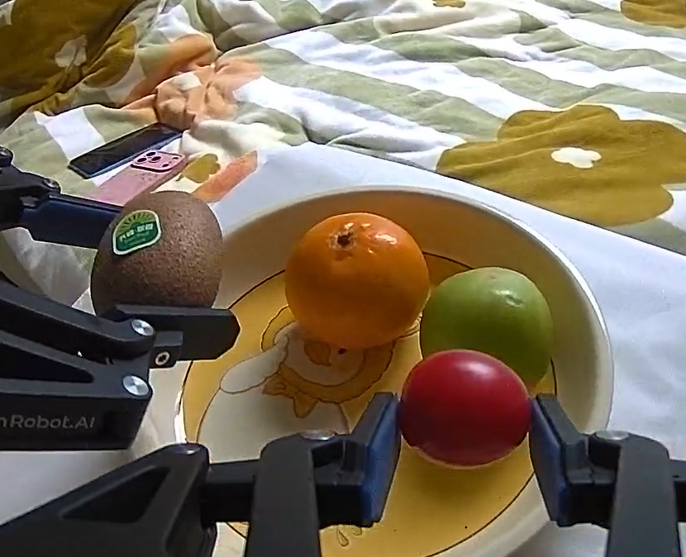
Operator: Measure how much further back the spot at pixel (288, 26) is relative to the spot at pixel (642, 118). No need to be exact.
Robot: 33 cm
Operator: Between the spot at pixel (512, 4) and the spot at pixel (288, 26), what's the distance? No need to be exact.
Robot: 38 cm
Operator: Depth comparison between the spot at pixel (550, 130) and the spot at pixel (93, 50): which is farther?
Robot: The spot at pixel (93, 50)
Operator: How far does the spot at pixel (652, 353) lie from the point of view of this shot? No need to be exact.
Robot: 25 cm
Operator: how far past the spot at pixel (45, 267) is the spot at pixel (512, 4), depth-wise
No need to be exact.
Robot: 25 cm
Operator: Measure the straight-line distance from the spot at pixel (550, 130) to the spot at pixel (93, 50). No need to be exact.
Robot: 73 cm
